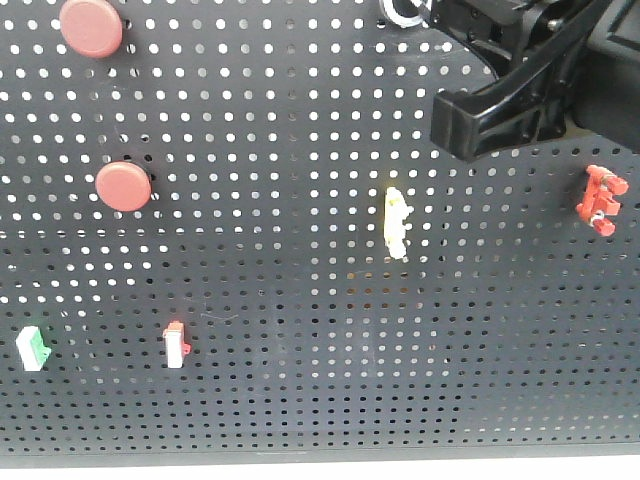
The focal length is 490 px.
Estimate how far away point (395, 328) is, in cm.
45.6
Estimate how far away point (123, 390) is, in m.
0.481
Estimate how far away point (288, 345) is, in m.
0.463
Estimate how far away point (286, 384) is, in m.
0.481
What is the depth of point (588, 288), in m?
0.446
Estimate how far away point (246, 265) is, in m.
0.426
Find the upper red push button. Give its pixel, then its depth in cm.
(92, 28), 31.6 cm
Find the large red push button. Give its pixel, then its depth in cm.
(123, 186), 36.4 cm
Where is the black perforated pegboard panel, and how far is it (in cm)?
(230, 229), 40.7 cm
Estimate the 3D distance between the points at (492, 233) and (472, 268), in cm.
3.6
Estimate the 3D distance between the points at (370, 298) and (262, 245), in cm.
10.8
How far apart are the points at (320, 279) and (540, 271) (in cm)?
19.6
